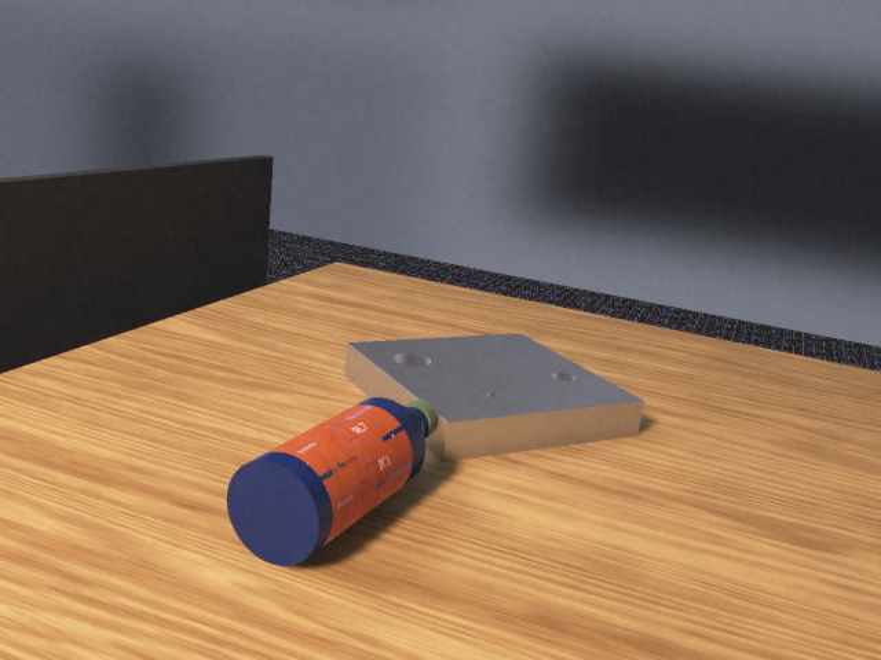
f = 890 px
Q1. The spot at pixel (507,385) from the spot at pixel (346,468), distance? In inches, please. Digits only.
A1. 10.8

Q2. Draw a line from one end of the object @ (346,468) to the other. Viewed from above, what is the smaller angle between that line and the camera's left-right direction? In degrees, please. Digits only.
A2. 64

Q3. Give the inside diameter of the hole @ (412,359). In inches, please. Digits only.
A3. 1.4

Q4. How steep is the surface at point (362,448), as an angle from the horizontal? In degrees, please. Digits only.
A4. 40

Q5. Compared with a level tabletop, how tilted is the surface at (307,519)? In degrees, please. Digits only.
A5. 90

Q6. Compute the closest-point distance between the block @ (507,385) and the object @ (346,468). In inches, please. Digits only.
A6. 0.3

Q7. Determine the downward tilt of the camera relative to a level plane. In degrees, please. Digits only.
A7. 16

